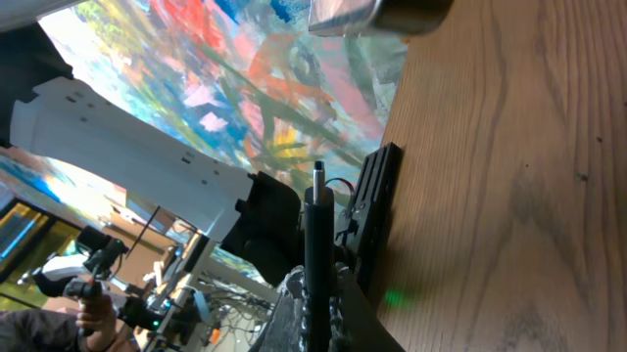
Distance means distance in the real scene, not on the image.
Tell me how far it is between the spot at (166, 308) and the spot at (192, 288). Answer in a sentence.
The spot at (166, 308) and the spot at (192, 288) sit about 0.118m from each other.
From the camera, how far is the spot at (192, 288)? Answer in a sentence.
Relative to the camera, the spot at (192, 288) sits at a depth of 1.314m.
Depth to the spot at (180, 34), please. Answer in a sentence.
The z-distance from the camera to the spot at (180, 34) is 0.952m.
depth of the spot at (166, 308)
Answer in a sentence.
In camera coordinates, the spot at (166, 308) has a depth of 1.259m.
Check whether the spot at (541, 130) lies at a greater depth than the spot at (138, 325).
no
Distance, the spot at (138, 325) to the spot at (541, 130)? Answer in a sentence.
The distance of the spot at (138, 325) from the spot at (541, 130) is about 1.404m.
How far is the spot at (587, 54) from where the picture was taken? Answer in a sentence.
The photo places the spot at (587, 54) at a depth of 0.277m.
Compute the norm of the vector from the spot at (180, 34) to the spot at (188, 163). Answer in a sentence.
The distance from the spot at (180, 34) to the spot at (188, 163) is 0.824m.
